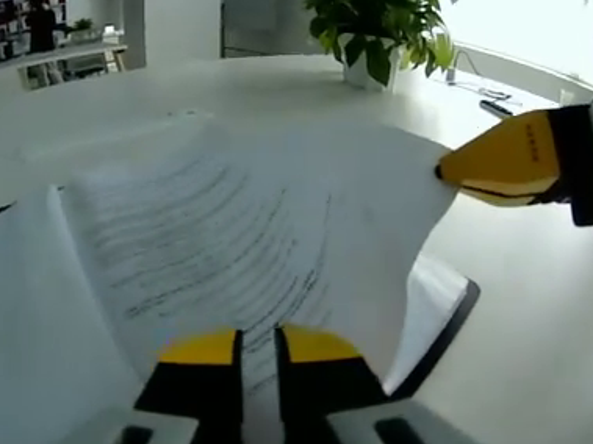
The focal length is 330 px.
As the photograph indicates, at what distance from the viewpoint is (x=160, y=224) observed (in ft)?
0.730

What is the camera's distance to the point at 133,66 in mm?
2431

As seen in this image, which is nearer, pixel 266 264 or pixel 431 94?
pixel 266 264

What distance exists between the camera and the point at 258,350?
0.150 m

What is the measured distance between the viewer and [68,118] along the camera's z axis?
1.467ft

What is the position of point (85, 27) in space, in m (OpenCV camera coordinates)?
(-2.974, -2.714, 3.359)

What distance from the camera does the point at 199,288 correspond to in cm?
17.9

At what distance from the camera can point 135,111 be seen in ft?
1.584

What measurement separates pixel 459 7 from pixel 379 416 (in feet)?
8.131

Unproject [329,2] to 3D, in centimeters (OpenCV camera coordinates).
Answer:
(9.1, -50.4, 64.1)

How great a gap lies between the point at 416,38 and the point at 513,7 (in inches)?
66.06

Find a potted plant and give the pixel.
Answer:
(380, 16)

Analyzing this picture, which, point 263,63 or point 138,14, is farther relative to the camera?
point 138,14

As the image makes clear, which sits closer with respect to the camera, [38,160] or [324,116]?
[38,160]

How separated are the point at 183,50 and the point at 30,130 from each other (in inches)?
98.41

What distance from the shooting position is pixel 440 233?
26.2cm

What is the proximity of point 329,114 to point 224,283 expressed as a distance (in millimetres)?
405

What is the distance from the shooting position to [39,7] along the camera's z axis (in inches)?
98.07
